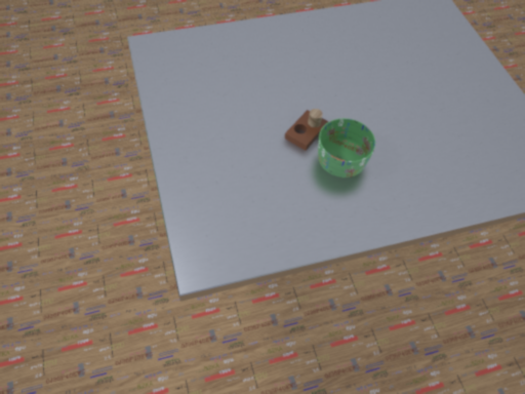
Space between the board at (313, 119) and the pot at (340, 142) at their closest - 18 mm
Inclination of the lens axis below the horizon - 57 degrees
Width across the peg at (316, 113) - 29 mm
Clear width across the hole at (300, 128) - 29 mm
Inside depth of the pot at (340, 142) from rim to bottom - 59 mm
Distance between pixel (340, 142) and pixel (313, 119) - 81 mm
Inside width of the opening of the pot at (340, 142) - 113 mm
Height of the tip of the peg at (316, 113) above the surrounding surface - 30 mm
